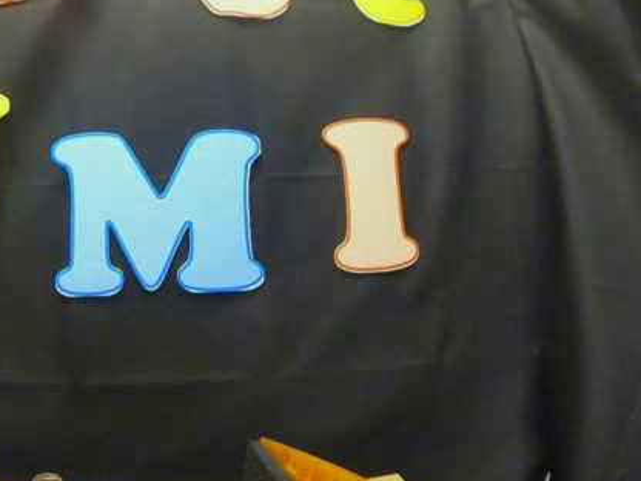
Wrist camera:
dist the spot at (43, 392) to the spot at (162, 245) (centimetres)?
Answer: Somewhere around 33.1 cm.
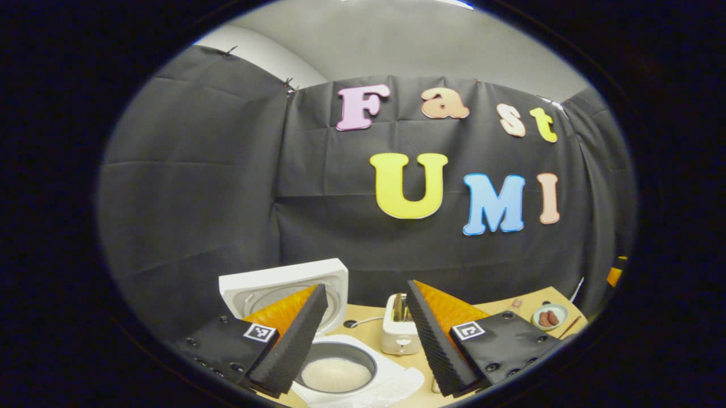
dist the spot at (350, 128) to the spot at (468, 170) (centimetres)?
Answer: Somewhere around 63.9 cm.
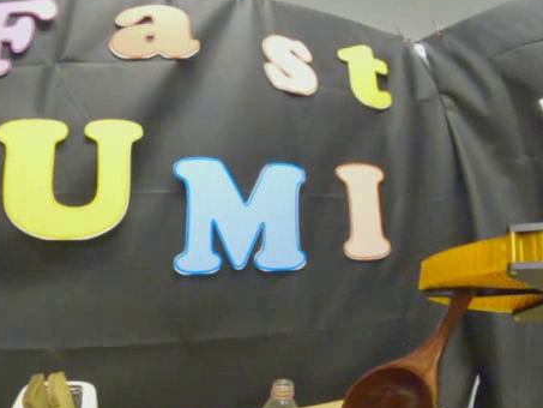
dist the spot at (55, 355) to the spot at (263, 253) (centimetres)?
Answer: Somewhere around 61.0 cm.
